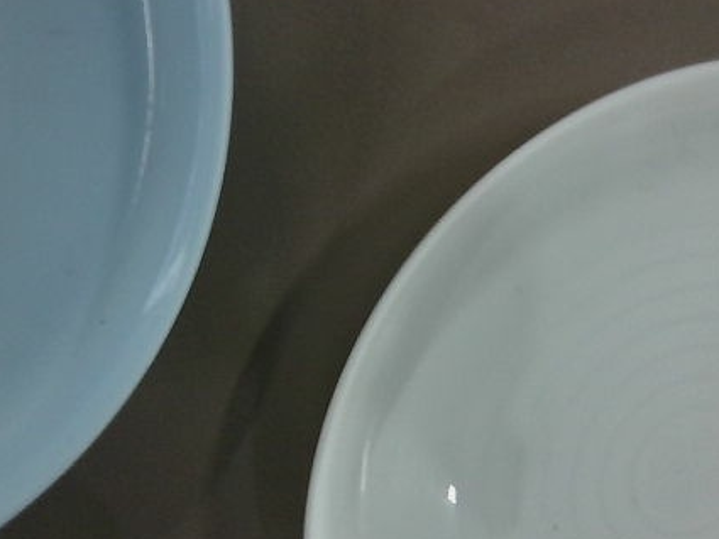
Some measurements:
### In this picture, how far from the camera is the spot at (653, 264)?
16.7 cm

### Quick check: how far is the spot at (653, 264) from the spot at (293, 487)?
8.8 cm

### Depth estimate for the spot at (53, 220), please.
13.3 cm

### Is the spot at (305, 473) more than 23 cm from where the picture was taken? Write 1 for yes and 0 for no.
0

